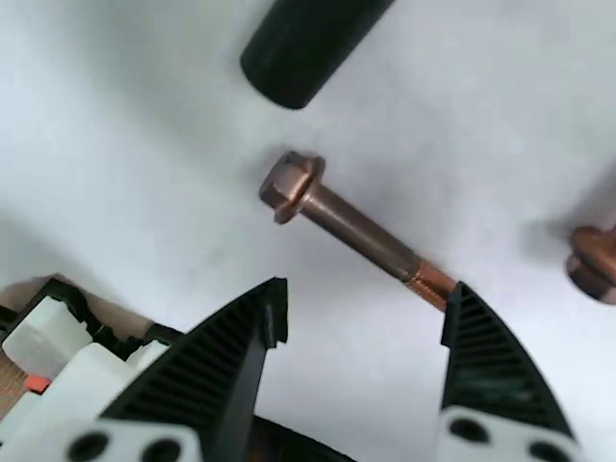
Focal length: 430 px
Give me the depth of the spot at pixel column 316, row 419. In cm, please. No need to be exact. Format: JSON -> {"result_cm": 21}
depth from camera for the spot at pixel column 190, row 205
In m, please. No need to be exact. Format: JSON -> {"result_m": 0.15}
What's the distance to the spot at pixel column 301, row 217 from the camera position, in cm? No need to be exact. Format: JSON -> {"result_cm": 14}
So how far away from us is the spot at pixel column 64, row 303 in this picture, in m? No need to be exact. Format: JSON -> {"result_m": 0.19}
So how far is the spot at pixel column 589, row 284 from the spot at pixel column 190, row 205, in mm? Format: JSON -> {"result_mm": 117}
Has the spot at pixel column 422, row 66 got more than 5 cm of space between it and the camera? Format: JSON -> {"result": true}
